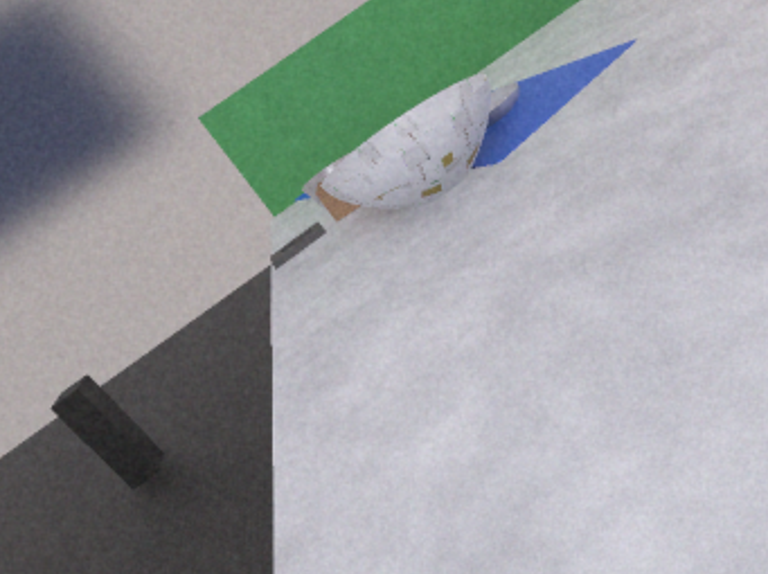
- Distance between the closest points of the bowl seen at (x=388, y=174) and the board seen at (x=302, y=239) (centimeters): 11.4 cm
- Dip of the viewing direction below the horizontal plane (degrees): 18 degrees
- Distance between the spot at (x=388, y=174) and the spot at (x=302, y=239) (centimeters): 27.3 cm
